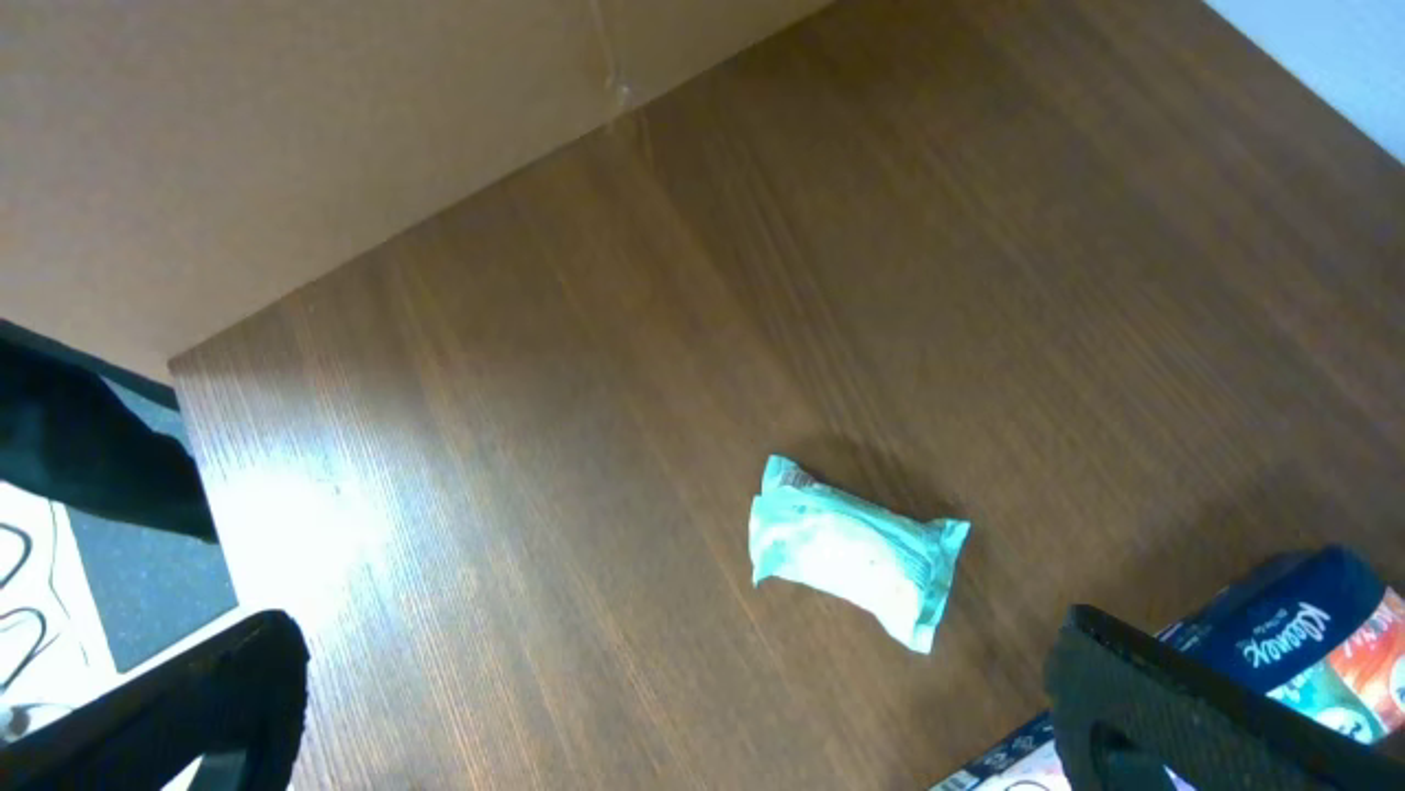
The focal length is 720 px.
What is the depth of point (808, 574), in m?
0.403
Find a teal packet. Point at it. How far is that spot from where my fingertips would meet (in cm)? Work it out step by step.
Where the fingertips would meet: at (697, 649), depth ≈ 9.5 cm
Teal packet: at (837, 546), depth ≈ 39.0 cm
Forward = object depth − fingertip depth = 39.0 − 9.5 = 29.5 cm
Right of the fingertips ≈ 7.4 cm
Down from the fingertips ≈ 4.7 cm
Straight-line distance = √(forward² + right² + down²) = √(29.5² + 7.4² + 4.7²) = 30.8 cm
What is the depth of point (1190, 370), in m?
0.439
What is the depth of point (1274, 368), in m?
0.434
